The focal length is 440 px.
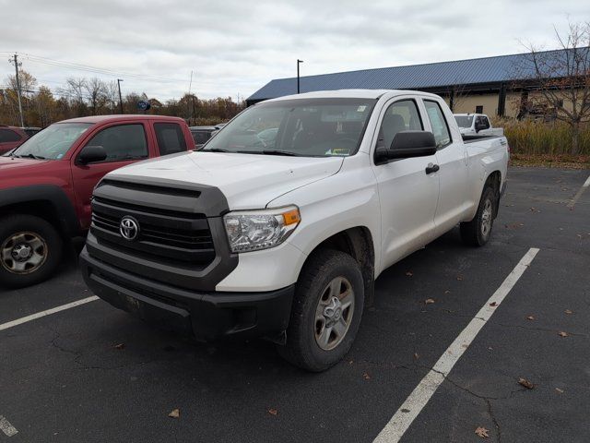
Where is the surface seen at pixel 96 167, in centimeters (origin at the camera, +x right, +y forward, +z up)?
(-239, 530, 65)

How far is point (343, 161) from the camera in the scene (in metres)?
3.23

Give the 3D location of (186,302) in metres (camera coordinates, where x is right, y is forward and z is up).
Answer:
(-0.62, 2.54, -0.47)

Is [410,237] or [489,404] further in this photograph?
[410,237]

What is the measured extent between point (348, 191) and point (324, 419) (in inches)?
58.6

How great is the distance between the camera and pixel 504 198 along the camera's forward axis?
33.4 feet

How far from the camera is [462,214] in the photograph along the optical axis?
201 inches

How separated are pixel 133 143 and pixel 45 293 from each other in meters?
2.22

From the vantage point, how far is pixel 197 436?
2.53m

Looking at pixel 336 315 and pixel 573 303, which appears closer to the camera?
pixel 336 315

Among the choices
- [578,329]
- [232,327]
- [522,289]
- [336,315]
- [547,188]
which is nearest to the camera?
[232,327]

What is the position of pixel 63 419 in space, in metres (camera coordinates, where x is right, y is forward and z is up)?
(-1.40, 2.67, -1.20)

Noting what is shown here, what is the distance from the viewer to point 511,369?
10.4 feet

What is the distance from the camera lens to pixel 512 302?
4.32 meters

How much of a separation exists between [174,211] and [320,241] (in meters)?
0.92

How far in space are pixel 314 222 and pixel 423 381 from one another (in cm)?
136

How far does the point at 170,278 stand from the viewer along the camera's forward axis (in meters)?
2.64

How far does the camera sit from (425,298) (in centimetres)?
443

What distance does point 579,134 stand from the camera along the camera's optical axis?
1823 cm

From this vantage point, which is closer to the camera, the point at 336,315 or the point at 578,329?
the point at 336,315

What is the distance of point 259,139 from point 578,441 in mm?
3120

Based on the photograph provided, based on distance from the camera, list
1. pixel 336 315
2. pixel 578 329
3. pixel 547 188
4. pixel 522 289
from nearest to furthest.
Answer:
pixel 336 315 → pixel 578 329 → pixel 522 289 → pixel 547 188

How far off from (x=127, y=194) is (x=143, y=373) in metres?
1.29
